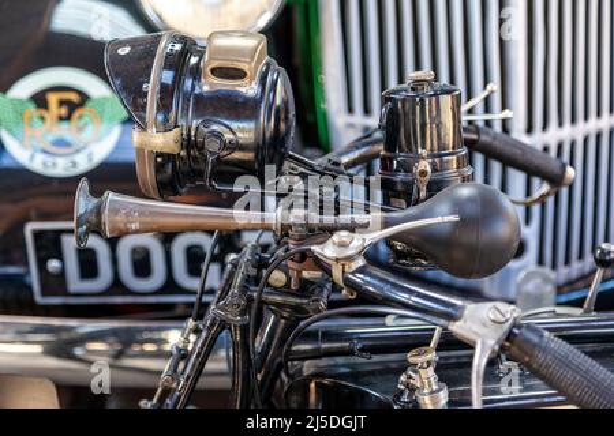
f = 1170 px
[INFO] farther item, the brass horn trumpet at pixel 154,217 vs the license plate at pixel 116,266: the license plate
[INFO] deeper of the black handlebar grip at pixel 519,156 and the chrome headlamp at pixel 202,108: the black handlebar grip
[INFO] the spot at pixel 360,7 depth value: 5 feet
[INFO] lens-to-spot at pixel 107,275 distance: 5 feet
